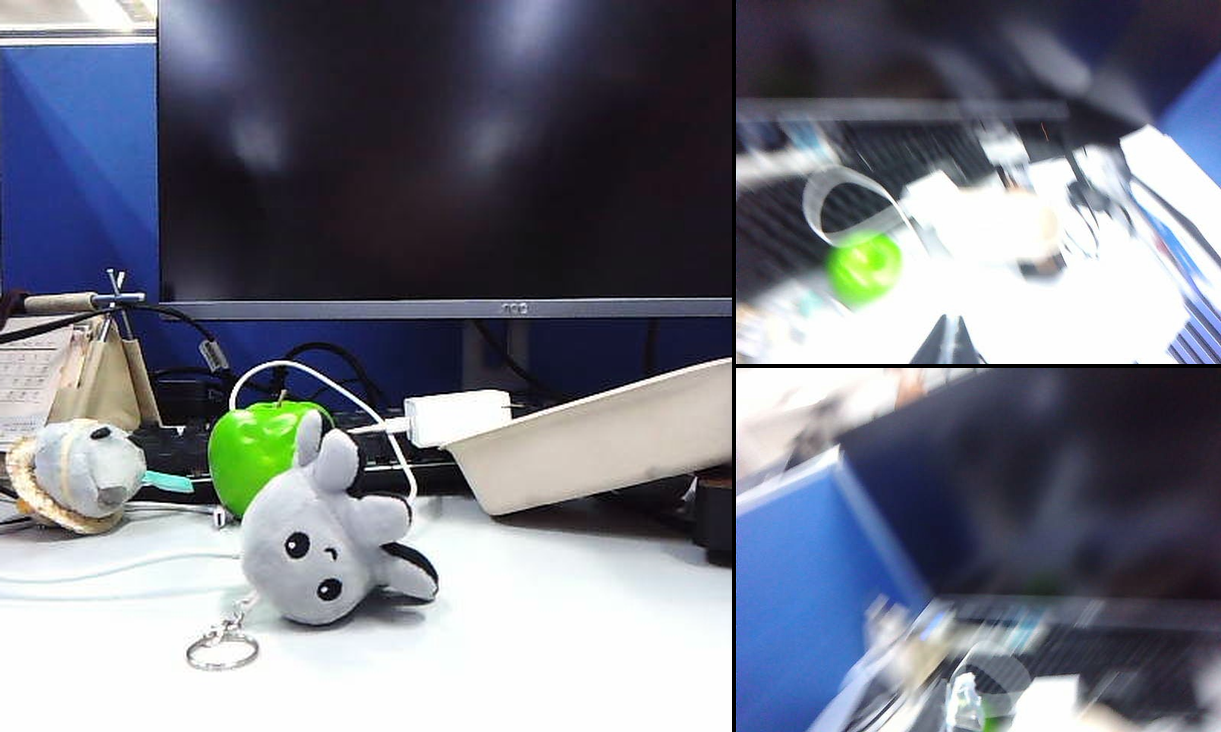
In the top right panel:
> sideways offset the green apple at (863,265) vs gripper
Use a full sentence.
Compared with the fingertips, the green apple at (863,265) sits off to the side by 12.4 cm left.
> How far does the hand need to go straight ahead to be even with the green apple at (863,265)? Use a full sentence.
For the fingertips to be even with the green apple at (863,265), the arm must advance 21.7 cm.
